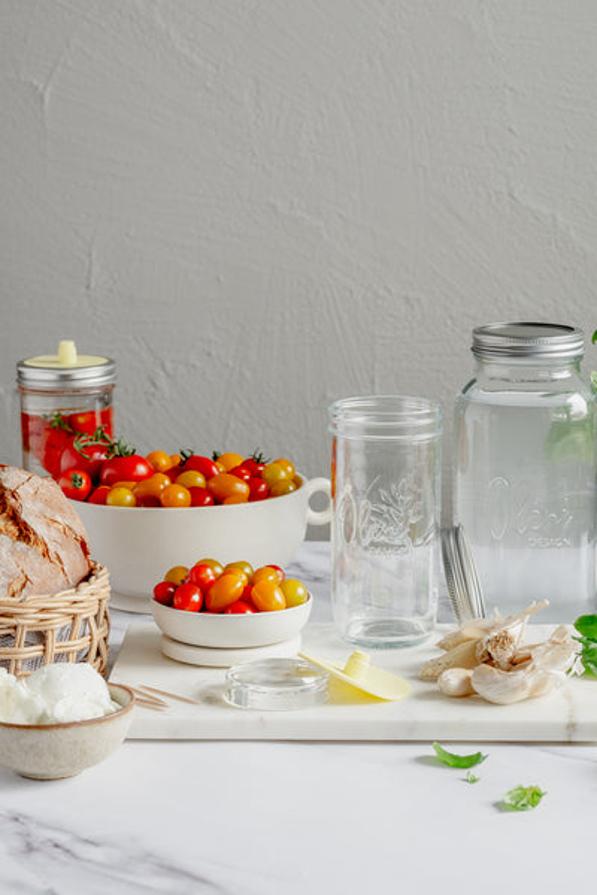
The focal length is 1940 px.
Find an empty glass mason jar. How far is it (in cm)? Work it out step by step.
Location: (384, 518)
Edge pixels: (384, 646), (387, 396)
Apparent size = sqrt((387 - 384)**2 + (646 - 396)**2) = 250 px
True size ~ 19.9 cm
Distance = focal length * true size / apparent size = 1940 * 19.9 / 250 = 154.4 cm
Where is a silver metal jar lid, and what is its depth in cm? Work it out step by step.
Location: (527, 342)
Edge pixels: (473, 340), (584, 342)
Apparent size = sqrt((584 - 473)**2 + (342 - 340)**2) = 111 px
True size ~ 8.8 cm
Distance = focal length * true size / apparent size = 1940 * 8.8 / 111 = 153.8 cm
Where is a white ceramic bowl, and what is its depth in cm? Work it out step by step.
Location: (194, 539)
Edge pixels: (93, 557), (329, 515)
Apparent size = sqrt((329 - 93)**2 + (557 - 515)**2) = 240 px
True size ~ 19.8 cm
Distance = focal length * true size / apparent size = 1940 * 19.8 / 240 = 160.1 cm
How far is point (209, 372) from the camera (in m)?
2.216
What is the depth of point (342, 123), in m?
2.157
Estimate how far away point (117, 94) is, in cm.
215.4
